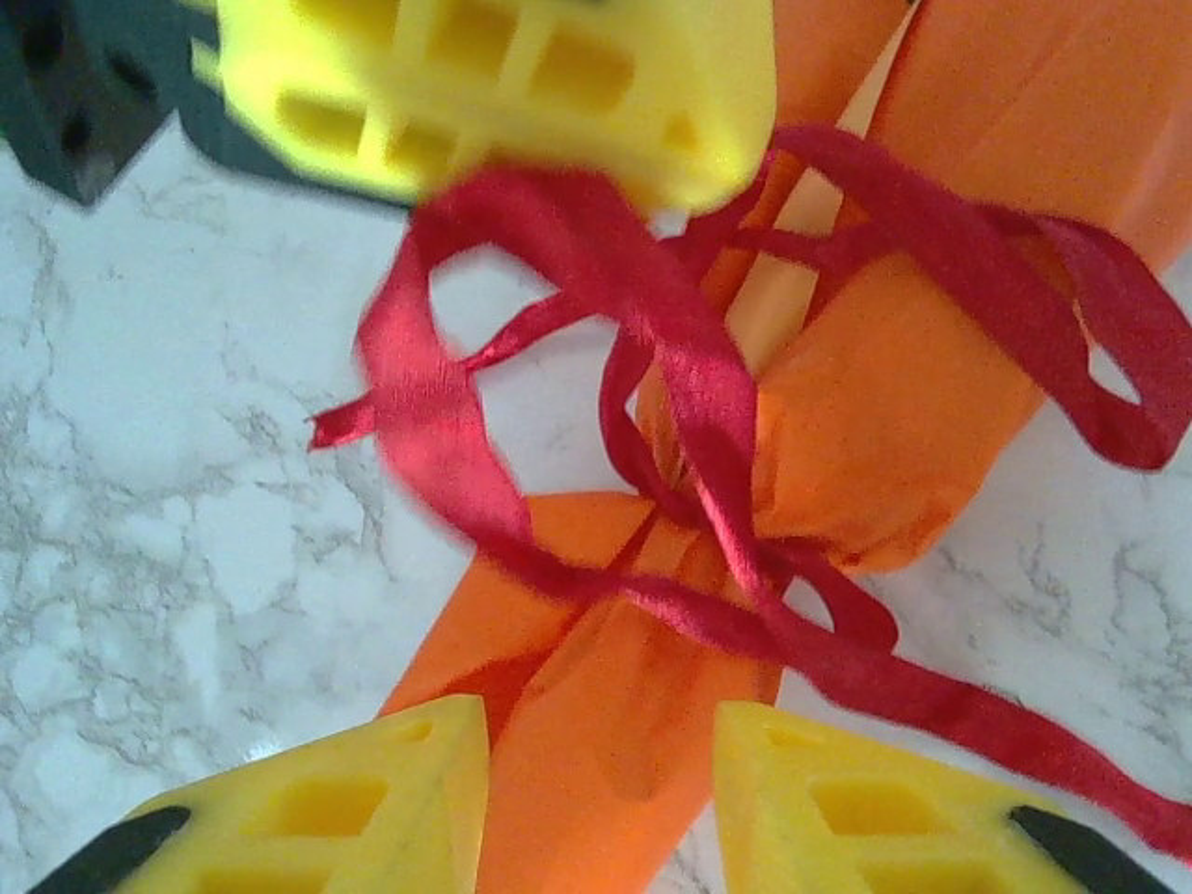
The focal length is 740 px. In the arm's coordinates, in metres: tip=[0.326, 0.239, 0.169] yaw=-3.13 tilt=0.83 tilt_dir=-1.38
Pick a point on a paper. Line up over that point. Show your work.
Paper: pixel (894, 373)
Spot straight below the gripper: (675, 743)
Gap right in the picture ≈ 0.060 m
Gap up in the picture ≈ 0.085 m
Picture right, in the arm's axes = (cos(yaw), sin(yaw)) = (cos(-3.13), sin(-3.13)) = (-1.000, -0.012)
Picture up, in the arm's axes = (-sin(yaw), cos(yaw)) = (0.012, -1.000)
Move = gap right * picture right + gap up * picture up = 0.060 * (-1.000, -0.012) + 0.085 * (0.012, -1.000) = (-0.059, -0.086) m
New position = tip + move = (0.326, 0.239) + (-0.059, -0.086) = (0.267, 0.153) m
Distance to move = sqrt((-0.059)^2 + (-0.086)^2) = 0.104 m
Lined up already (within 0.02 m)? 0.104 >= 0.02, so no
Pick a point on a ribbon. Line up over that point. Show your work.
Ribbon: pixel (690, 392)
Spot straight below the gripper: (675, 743)
Gap right in the picture ≈ 0.014 m
Gap up in the picture ≈ 0.046 m
Picture right, in the arm's axes = (cos(yaw), sin(yaw)) = (cos(-3.13), sin(-3.13)) = (-1.000, -0.012)
Picture up, in the arm's axes = (-sin(yaw), cos(yaw)) = (0.012, -1.000)
Move = gap right * picture right + gap up * picture up = 0.014 * (-1.000, -0.012) + 0.046 * (0.012, -1.000) = (-0.013, -0.046) m
New position = tip + move = (0.326, 0.239) + (-0.013, -0.046) = (0.313, 0.193) m
Distance to move = sqrt((-0.013)^2 + (-0.046)^2) = 0.048 m
Lined up already (within 0.02 m)? 0.048 >= 0.02, so no
